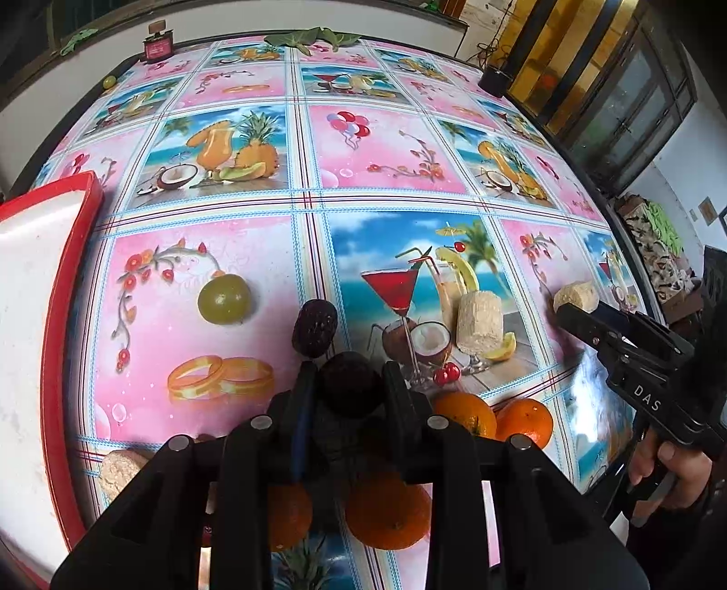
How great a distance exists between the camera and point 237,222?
15.7 centimetres

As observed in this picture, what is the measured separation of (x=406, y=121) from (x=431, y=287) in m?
0.199

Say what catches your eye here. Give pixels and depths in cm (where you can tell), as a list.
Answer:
- red-rimmed white tray [68, 282]
- green fruit [224, 299]: 11.8 cm
- dark round fruit [350, 384]: 10.9 cm
- small red box [157, 43]

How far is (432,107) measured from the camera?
0.283 metres

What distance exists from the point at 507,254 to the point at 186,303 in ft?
0.730

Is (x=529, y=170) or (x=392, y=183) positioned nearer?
(x=392, y=183)

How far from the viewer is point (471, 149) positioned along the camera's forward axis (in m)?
0.254

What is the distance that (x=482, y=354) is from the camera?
0.496 ft

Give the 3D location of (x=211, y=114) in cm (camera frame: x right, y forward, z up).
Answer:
(-13.5, 20.6, 17.9)

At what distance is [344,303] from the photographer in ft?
0.487

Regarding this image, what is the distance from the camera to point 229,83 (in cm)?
24.1

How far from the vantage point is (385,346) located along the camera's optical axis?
0.142 m

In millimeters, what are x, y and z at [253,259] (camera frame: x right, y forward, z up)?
(-54, 149, 21)

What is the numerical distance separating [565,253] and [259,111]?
331 mm

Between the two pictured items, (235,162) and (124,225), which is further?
(235,162)

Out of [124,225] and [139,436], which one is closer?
[139,436]

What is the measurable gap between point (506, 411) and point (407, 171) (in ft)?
0.616

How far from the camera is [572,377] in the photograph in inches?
6.18
